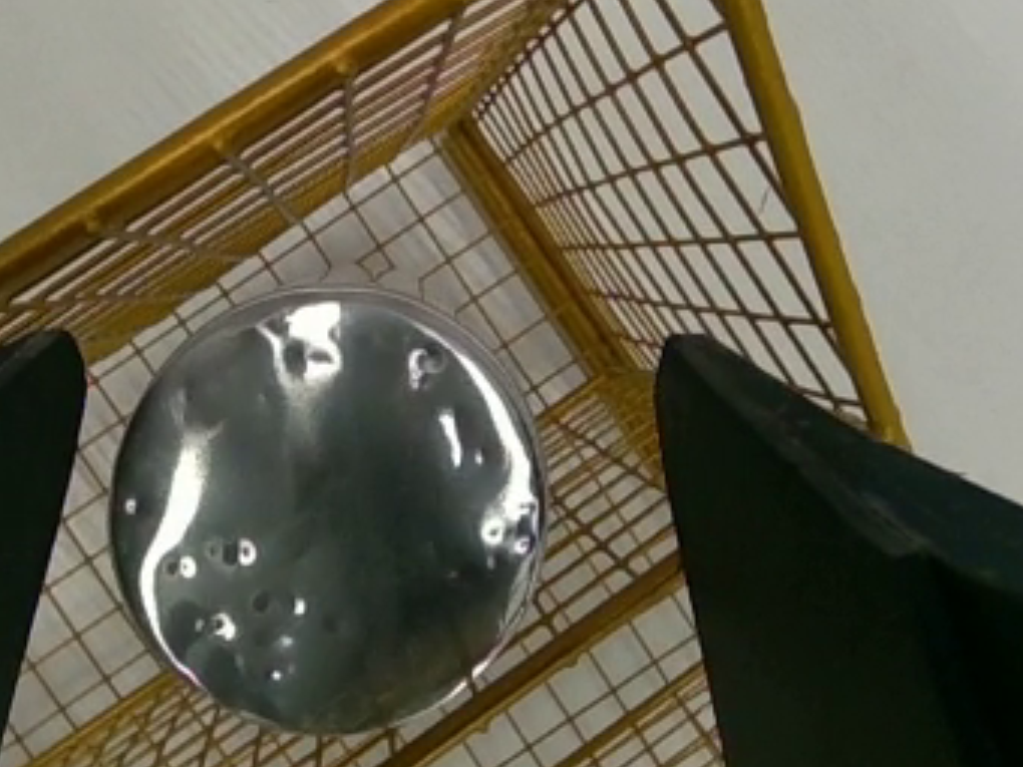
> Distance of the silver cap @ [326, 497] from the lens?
0.152 m.
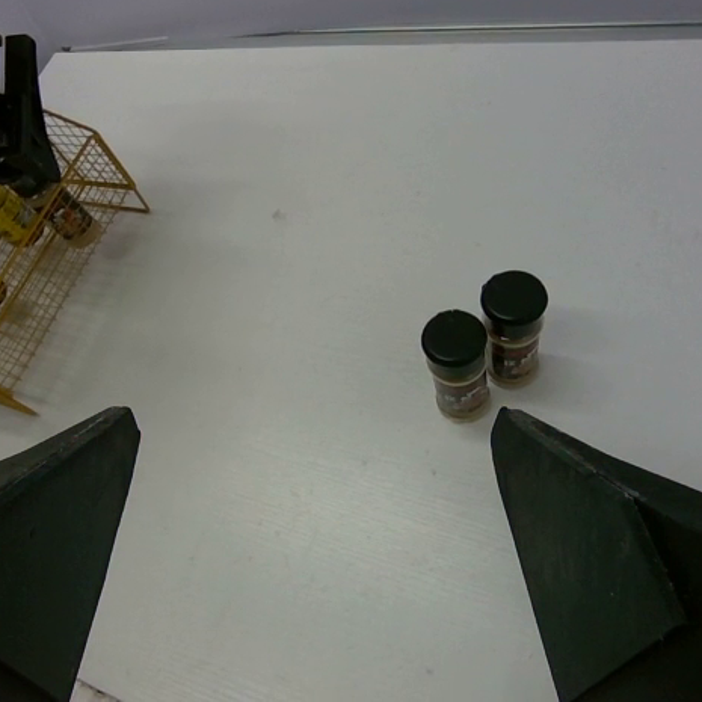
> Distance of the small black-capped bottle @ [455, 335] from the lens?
0.372 m.
